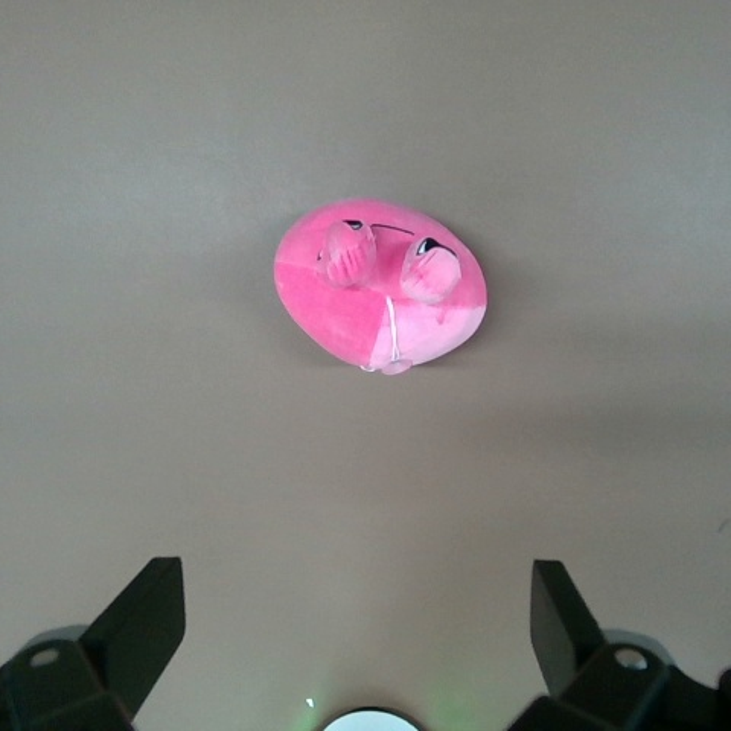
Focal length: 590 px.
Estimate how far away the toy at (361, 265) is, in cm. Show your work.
True size ≈ 16.7 cm
Edges: (309, 213), (448, 352)
Size in the image = √((448 - 309)² + (352 - 213)²) = 197 px
Depth = focal length · true size / size in the image = 590 · 16.7 / 197 = 50.0 cm
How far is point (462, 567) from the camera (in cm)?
66.2
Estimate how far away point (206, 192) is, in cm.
59.2
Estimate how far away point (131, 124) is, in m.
0.581
